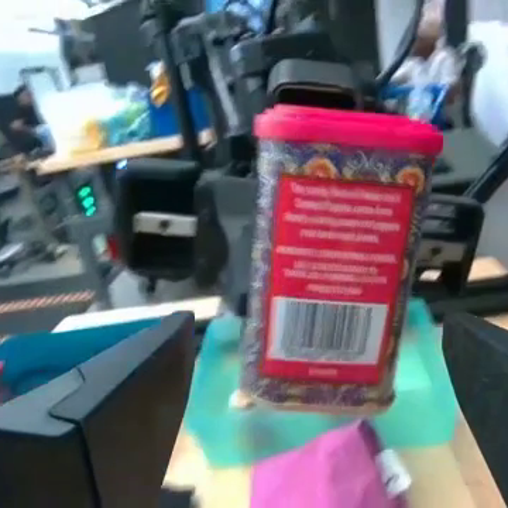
How far does the red-lidded paprika tin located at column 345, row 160 lie from the point of view of this shot? 108 millimetres
to point at the red-lidded paprika tin how must the gripper move in left right and up down right 6 millimetres and up 40 millimetres
